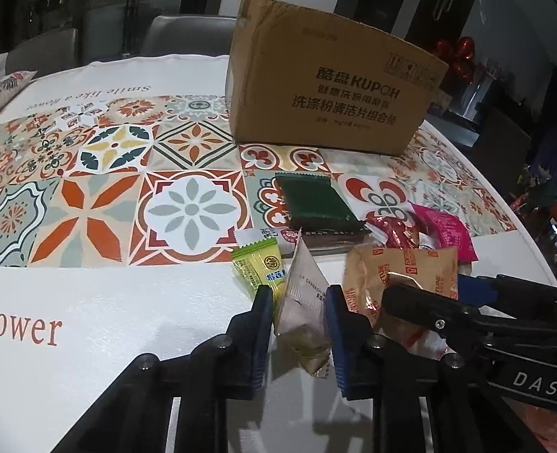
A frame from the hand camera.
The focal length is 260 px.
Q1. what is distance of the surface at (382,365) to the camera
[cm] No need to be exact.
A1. 7 cm

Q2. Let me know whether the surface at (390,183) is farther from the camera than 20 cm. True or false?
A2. true

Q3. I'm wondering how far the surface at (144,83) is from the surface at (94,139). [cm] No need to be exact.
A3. 20 cm

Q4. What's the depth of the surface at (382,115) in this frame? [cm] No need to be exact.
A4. 27 cm

